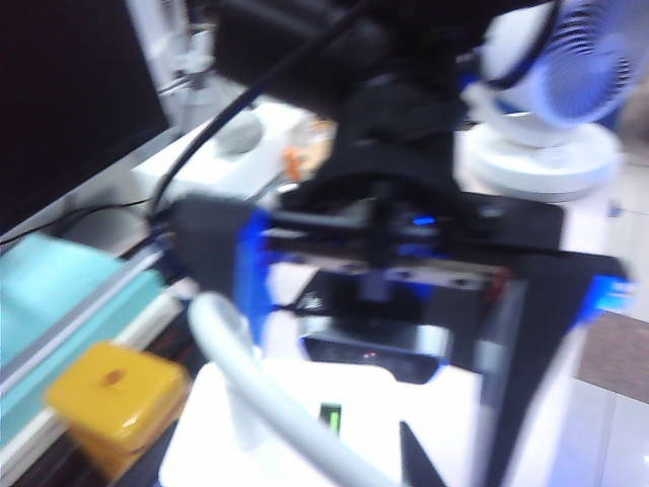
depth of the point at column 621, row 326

1.335 m.

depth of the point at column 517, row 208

0.624 m.

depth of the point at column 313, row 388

0.099 m.

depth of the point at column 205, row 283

0.147 m.

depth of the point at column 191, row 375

0.454 m.

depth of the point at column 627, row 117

2.350 m.

